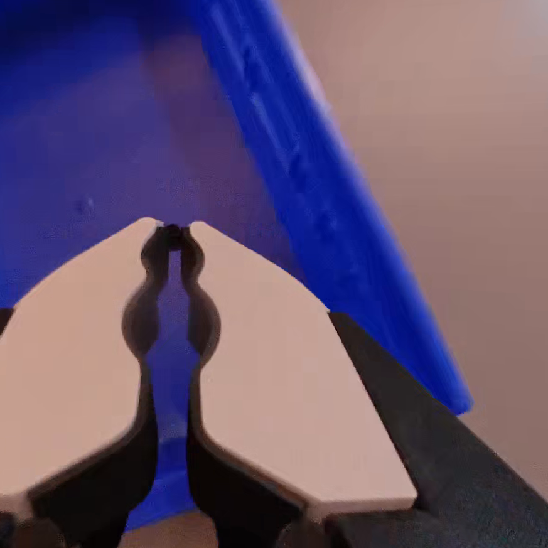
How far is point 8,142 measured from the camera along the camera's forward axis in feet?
0.858

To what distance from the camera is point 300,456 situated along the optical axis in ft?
0.232

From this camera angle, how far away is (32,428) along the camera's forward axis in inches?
2.61

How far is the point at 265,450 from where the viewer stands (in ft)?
0.231

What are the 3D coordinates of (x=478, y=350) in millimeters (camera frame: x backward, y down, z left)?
(-248, 34, -86)

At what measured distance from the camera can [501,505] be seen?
0.071 meters

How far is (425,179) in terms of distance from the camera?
26.0 centimetres

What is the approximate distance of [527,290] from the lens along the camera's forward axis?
0.252 meters

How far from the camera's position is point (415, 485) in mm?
70

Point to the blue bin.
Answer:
(267, 80)
